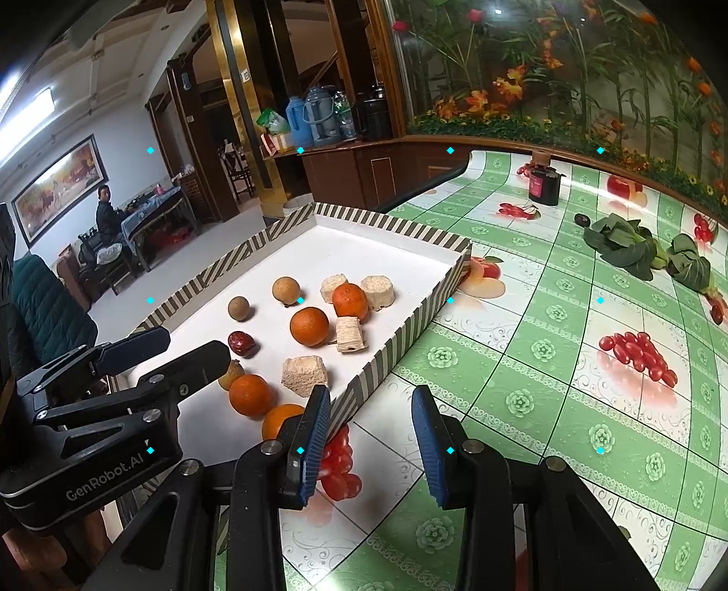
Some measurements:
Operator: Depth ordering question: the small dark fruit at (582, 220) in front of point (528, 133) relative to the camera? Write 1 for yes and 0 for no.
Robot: 1
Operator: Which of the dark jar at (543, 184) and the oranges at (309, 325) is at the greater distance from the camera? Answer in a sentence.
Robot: Between the dark jar at (543, 184) and the oranges at (309, 325), the greater distance from the camera belongs to the dark jar.
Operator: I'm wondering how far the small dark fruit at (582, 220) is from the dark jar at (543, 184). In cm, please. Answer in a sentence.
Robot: The segment joining the dark jar at (543, 184) and the small dark fruit at (582, 220) has a length of 9.6 cm.
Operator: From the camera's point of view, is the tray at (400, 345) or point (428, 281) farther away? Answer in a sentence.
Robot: Of the pair point (428, 281) and the tray at (400, 345), the one farther out is point (428, 281).
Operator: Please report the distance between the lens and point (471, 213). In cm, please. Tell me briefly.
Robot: Along the camera's viewing axis, point (471, 213) is 37.3 cm out.
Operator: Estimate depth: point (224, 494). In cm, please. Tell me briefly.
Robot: Along the camera's viewing axis, point (224, 494) is 6.3 cm out.
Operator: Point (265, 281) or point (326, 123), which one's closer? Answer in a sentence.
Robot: From the camera's viewpoint, the closer of point (326, 123) and point (265, 281) is point (265, 281).
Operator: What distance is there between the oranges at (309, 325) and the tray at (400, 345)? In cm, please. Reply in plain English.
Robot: Straight-line distance, the oranges at (309, 325) to the tray at (400, 345): 7.0 cm.
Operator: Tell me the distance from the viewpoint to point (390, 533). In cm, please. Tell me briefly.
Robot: Point (390, 533) is at a depth of 12.2 cm.
